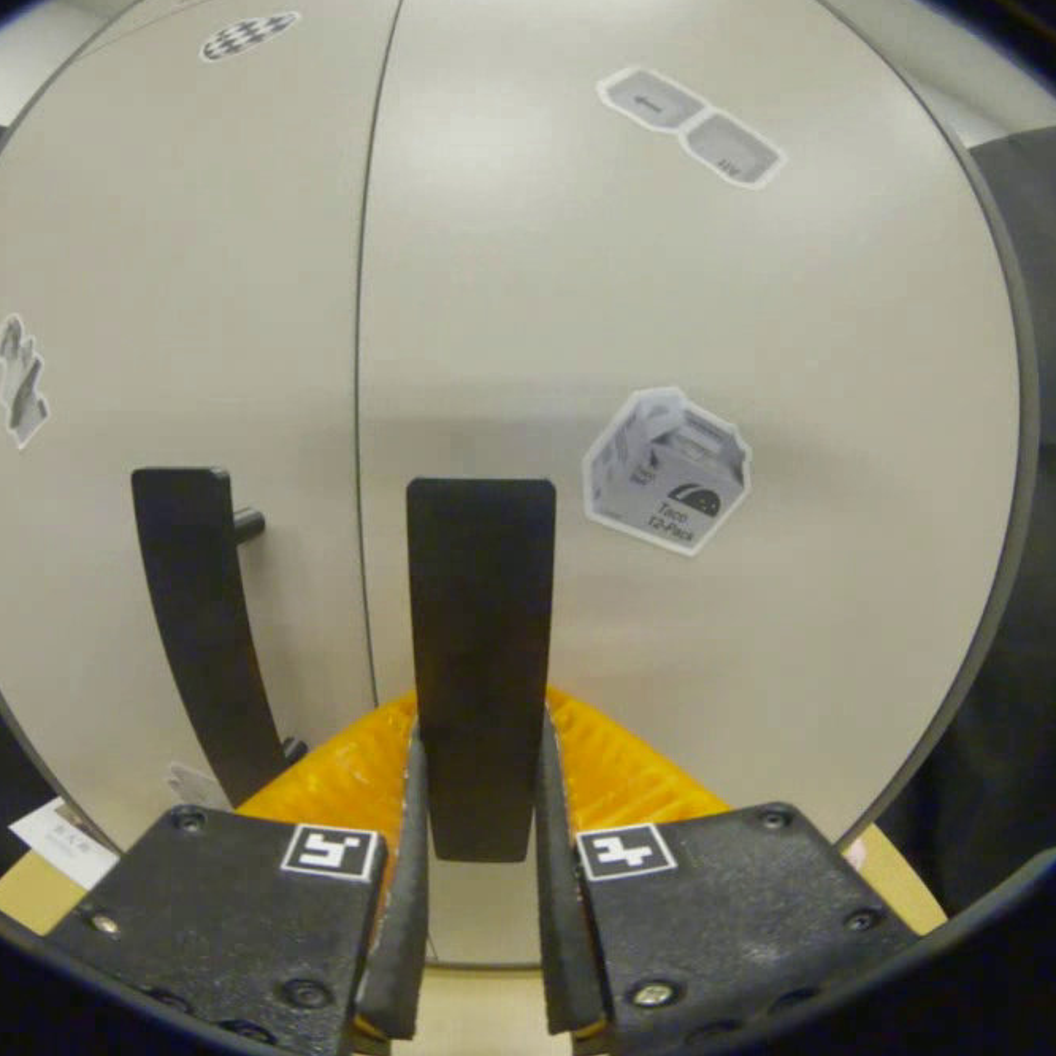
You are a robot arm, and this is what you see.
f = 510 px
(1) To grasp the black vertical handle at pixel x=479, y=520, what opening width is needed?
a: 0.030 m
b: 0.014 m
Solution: a: 0.030 m
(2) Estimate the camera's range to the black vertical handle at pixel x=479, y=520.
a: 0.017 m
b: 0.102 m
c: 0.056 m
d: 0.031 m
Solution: b: 0.102 m
